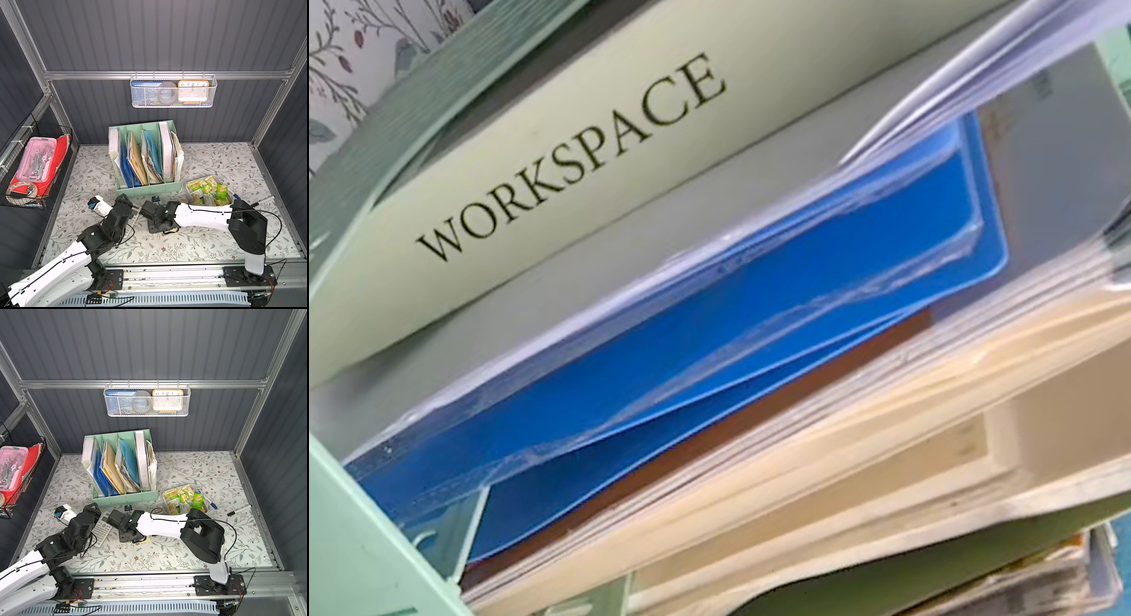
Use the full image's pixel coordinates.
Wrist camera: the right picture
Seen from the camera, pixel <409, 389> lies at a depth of 10 inches.
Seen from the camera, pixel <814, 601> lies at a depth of 12 inches.
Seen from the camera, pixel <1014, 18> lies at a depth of 7 inches.
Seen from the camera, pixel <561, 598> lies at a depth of 12 inches.
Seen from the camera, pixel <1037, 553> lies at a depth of 10 inches.
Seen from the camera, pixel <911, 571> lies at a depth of 11 inches.
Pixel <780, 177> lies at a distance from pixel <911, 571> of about 5 inches.
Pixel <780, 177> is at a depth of 8 inches.
